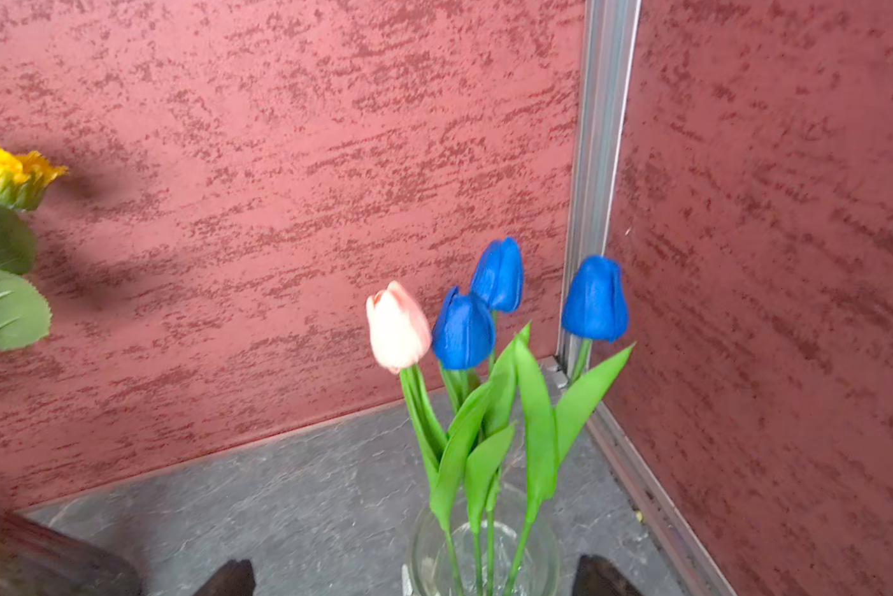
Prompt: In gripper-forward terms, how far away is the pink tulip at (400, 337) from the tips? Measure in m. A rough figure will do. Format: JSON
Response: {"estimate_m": 0.15}

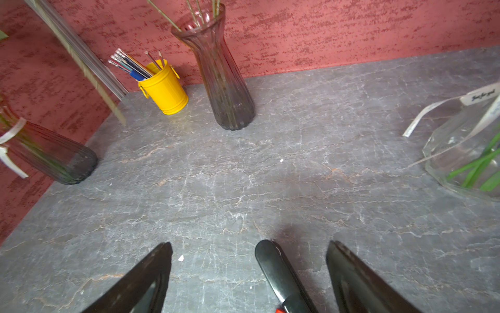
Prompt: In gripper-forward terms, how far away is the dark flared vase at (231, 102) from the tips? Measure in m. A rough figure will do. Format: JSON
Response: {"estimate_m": 0.31}

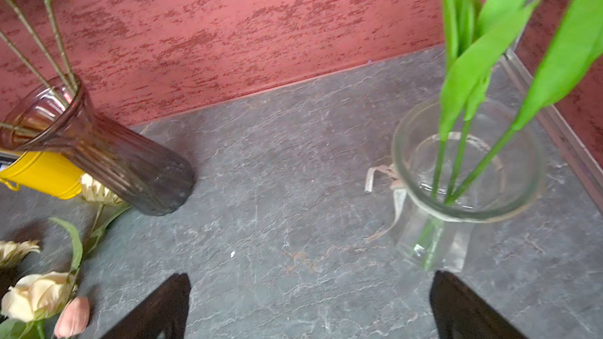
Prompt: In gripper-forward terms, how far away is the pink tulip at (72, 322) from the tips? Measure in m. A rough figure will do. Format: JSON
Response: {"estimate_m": 0.15}

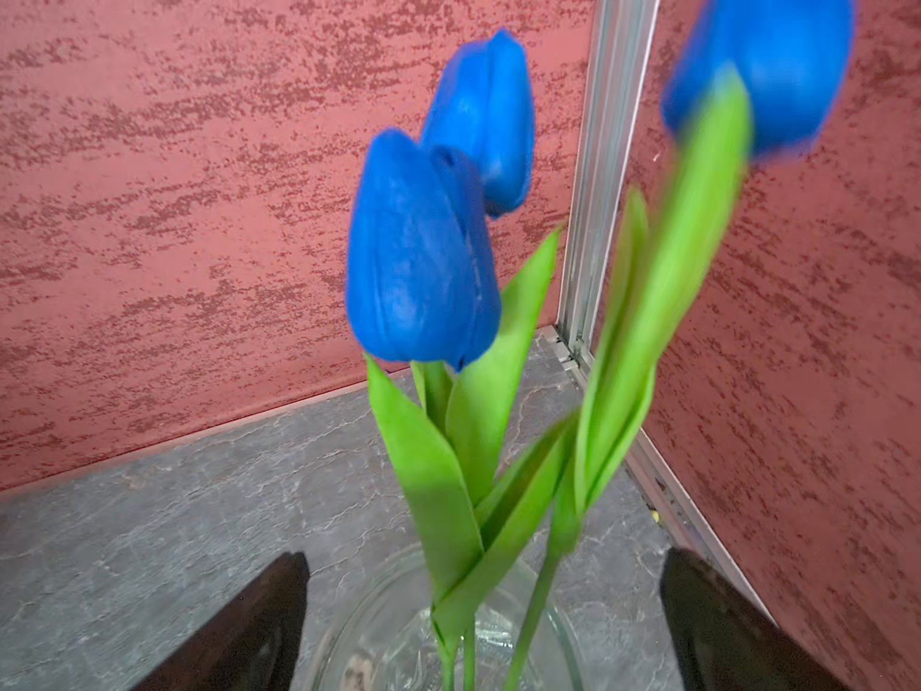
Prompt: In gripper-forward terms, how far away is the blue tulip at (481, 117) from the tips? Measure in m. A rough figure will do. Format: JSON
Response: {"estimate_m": 0.05}

